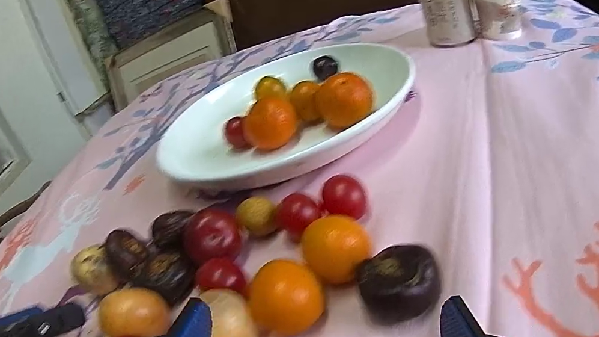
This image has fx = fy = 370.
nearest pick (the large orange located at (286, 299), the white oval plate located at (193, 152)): The large orange
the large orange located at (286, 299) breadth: 38 millimetres
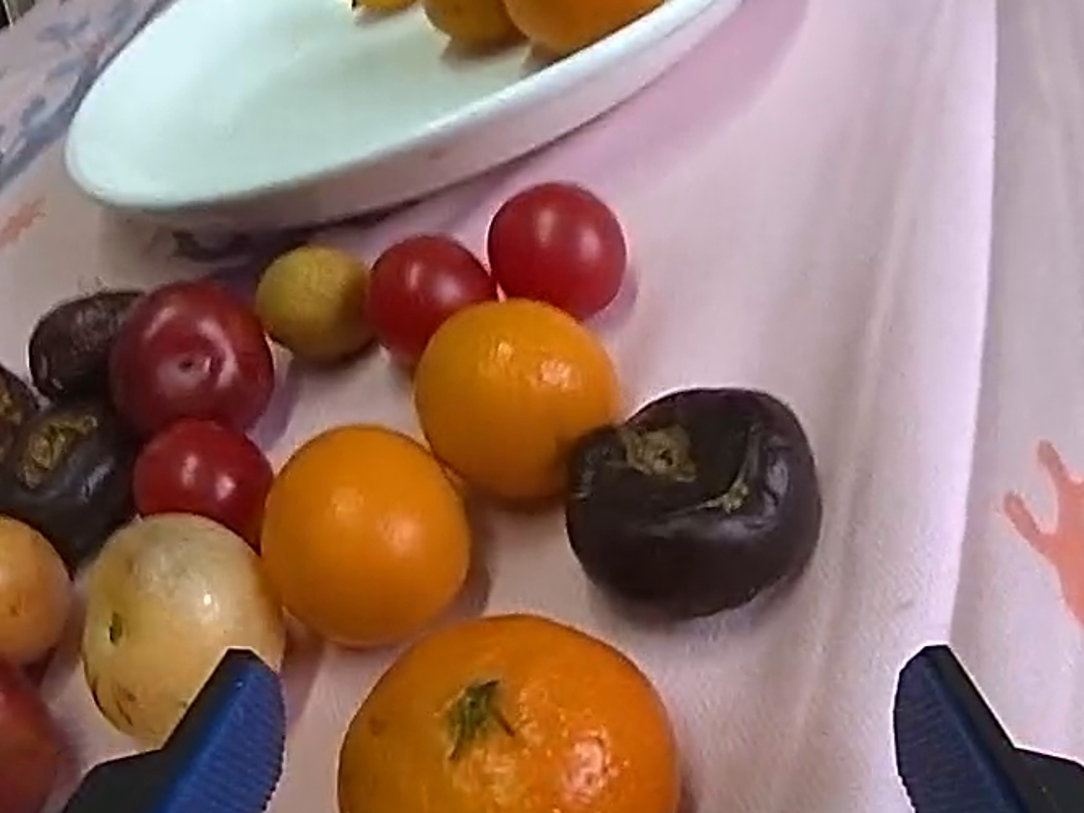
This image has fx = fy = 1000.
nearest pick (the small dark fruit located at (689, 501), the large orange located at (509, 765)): The large orange
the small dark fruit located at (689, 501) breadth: 40 millimetres
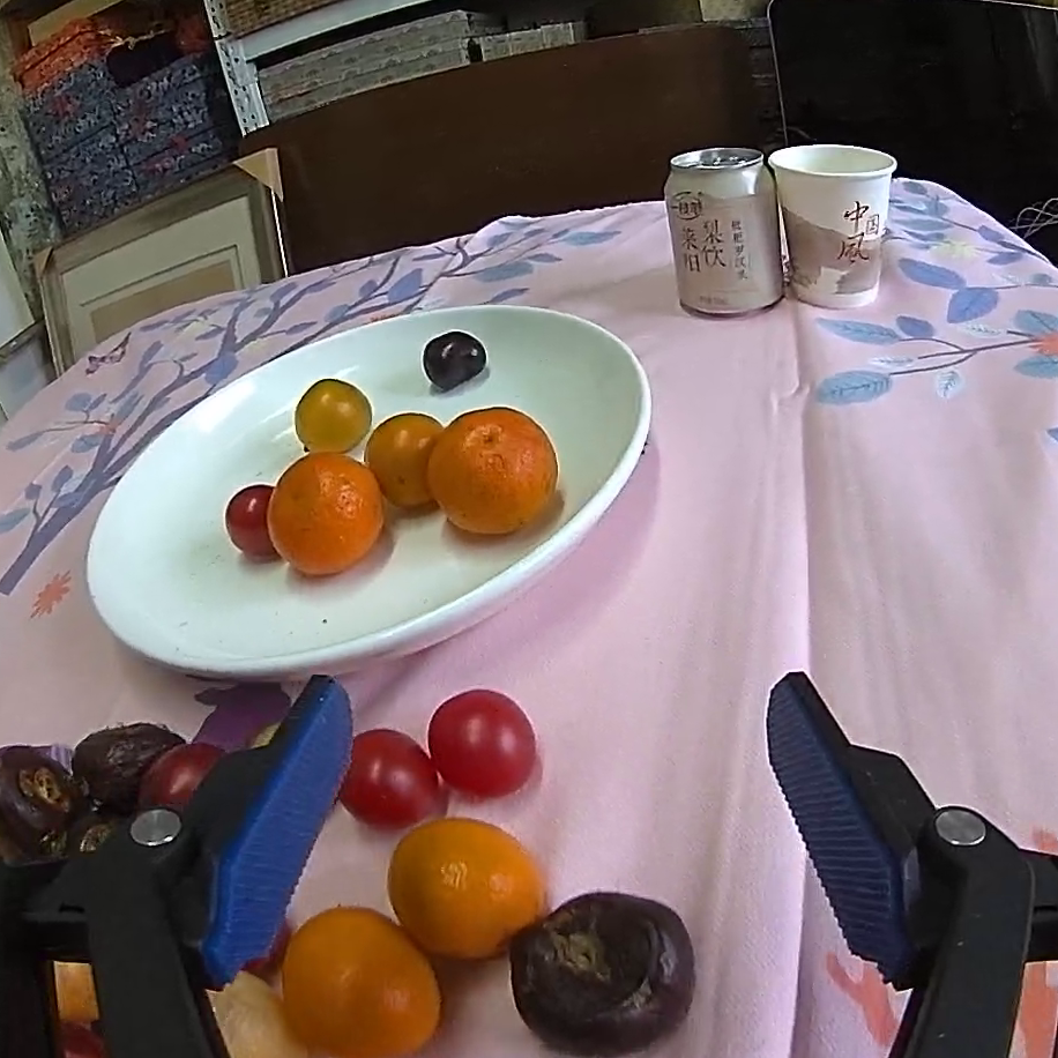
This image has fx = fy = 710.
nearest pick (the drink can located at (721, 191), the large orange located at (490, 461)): The large orange
